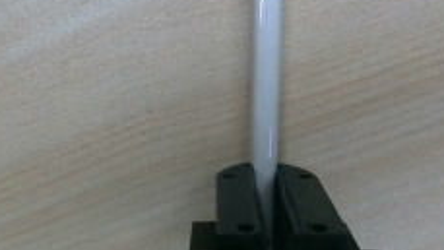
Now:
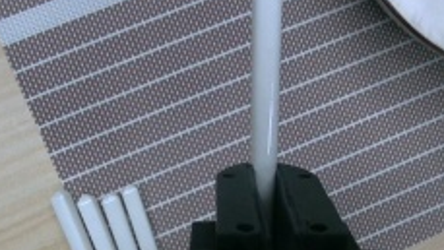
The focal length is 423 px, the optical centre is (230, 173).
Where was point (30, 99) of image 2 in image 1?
out of view
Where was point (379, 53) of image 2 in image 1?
out of view
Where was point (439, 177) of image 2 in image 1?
out of view
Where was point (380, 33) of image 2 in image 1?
out of view
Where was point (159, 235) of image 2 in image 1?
out of view
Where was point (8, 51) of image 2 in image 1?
out of view
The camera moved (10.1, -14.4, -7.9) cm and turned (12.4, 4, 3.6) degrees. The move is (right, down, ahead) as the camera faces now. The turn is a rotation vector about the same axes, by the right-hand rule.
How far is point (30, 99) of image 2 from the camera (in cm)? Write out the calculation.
In image 1: out of view, so can't triangulate
Estimated depth ≈ 18.1 cm
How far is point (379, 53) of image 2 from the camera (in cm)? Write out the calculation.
In image 1: out of view, so can't triangulate
Estimated depth ≈ 19.3 cm
